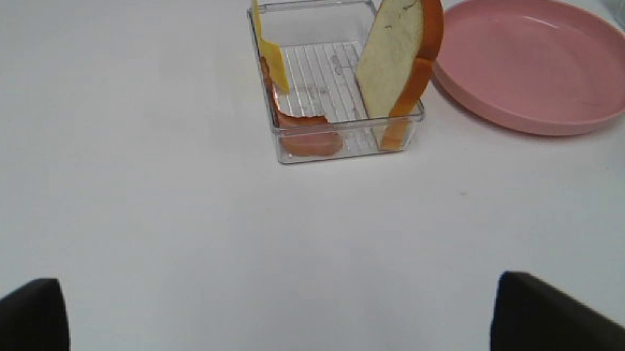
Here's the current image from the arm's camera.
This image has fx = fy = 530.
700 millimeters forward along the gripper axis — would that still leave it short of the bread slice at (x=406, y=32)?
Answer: No
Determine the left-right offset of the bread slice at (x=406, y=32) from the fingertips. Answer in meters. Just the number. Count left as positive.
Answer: -0.109
